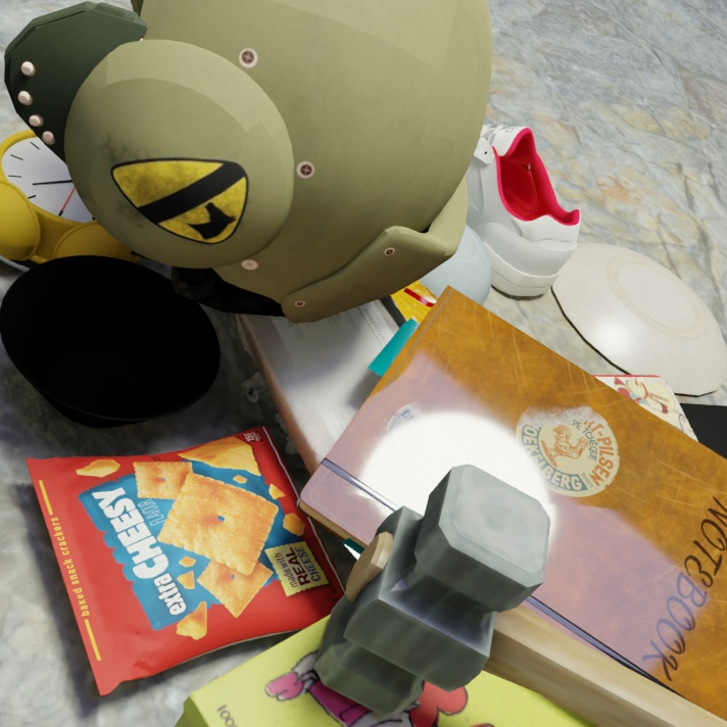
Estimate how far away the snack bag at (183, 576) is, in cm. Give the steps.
Endpoints: (60, 573), (296, 494)
Physical size: about 13.2 cm
Size in the image = sqrt((296 - 60)^2 + (573 - 494)^2) = 249 px
Focal length: about 940 px
Distance from the camera = focal length * physical size / size in the image = 940 * 13.2 / 249 = 49.8 cm
